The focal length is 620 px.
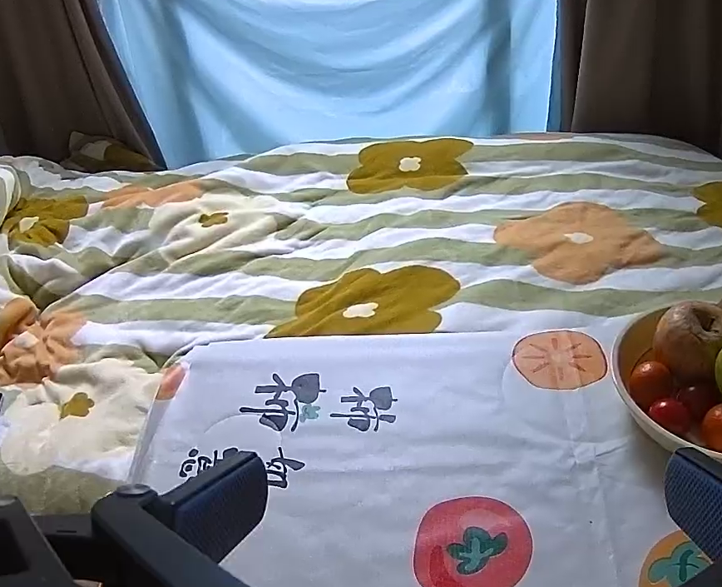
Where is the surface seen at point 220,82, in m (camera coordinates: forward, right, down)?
(1.694, -0.421, -0.601)

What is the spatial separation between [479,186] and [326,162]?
37.3 cm

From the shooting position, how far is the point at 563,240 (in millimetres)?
1022

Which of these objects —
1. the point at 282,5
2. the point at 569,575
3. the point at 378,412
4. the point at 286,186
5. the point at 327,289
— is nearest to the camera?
the point at 569,575

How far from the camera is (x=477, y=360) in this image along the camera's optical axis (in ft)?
1.719

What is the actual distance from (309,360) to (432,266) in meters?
0.483

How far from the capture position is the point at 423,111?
171.3cm

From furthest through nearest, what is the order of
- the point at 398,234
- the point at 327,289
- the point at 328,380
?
the point at 398,234, the point at 327,289, the point at 328,380

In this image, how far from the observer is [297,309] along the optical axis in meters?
0.968

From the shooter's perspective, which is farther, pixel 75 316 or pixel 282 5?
pixel 282 5

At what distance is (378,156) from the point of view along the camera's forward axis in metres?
1.393

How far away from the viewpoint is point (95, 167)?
167.5 centimetres

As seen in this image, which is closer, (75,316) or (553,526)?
(553,526)

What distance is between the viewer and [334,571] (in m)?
0.364

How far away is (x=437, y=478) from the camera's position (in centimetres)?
42.0

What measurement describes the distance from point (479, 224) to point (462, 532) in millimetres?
791

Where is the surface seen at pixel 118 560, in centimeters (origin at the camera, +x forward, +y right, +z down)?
(8.7, -4.0, 4.1)

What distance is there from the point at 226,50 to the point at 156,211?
65.2 cm

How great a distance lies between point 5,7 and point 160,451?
5.233 feet

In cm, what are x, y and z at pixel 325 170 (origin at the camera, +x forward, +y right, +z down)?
(139.0, -8.4, -27.7)

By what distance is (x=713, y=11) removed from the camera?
1.306m

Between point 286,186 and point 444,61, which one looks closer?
point 286,186

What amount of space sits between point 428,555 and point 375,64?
1514mm
